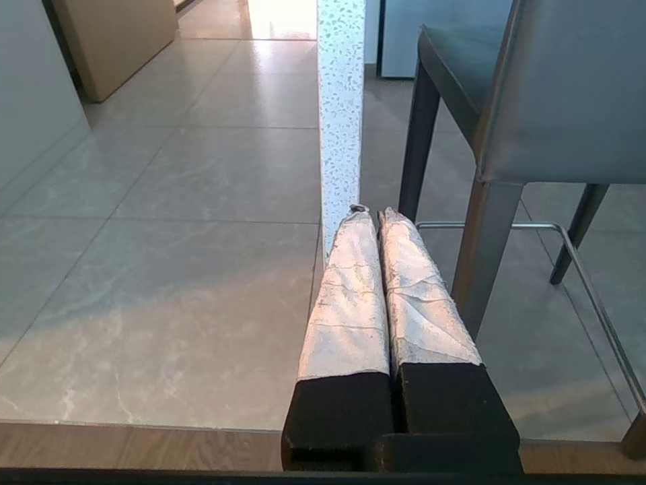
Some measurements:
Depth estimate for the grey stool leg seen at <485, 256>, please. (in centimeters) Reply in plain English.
The grey stool leg seen at <485, 256> sits about 47.1 cm away.
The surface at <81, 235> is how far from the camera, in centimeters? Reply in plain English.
Its depth is about 121.8 cm.
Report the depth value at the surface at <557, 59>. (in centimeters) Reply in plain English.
Roughly 33.7 cm from the viewpoint.
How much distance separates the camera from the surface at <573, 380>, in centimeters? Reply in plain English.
84.6 cm or so.
